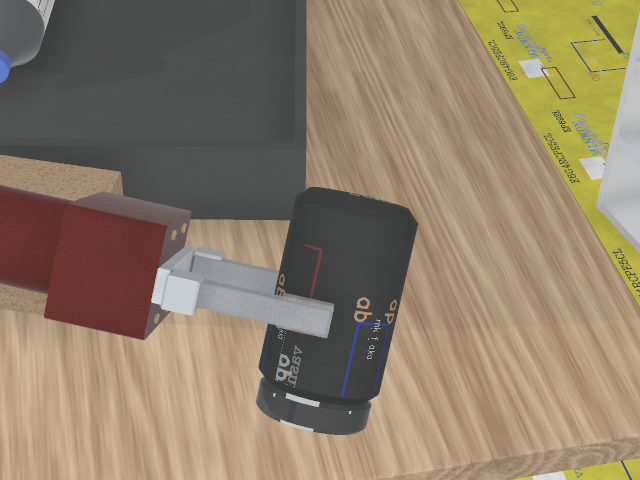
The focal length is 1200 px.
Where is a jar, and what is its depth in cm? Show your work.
Position in the image: (364, 294)
Endpoints: (307, 430), (360, 195)
Apparent size = √((360 - 307)² + (430 - 195)²) = 241 px
Actual size ≈ 11.7 cm
Depth = focal length × actual size / apparent size = 1200 × 11.7 / 241 = 58.3 cm
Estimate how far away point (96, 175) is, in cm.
92.8
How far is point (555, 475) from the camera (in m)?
1.760
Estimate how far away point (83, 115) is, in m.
1.105
